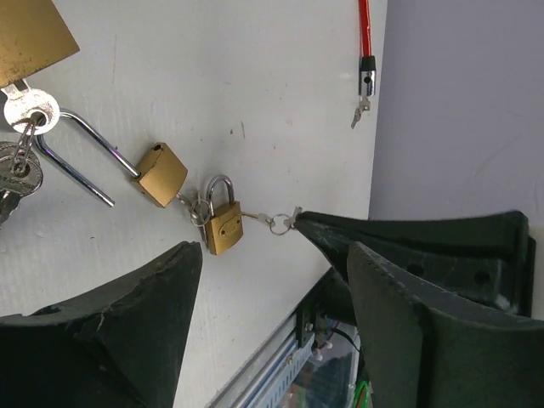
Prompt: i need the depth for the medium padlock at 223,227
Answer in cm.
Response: That's 25.4cm.

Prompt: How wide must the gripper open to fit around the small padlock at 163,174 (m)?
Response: Around 0.028m, I'd say.

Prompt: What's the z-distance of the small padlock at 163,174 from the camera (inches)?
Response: Maybe 7.6in.

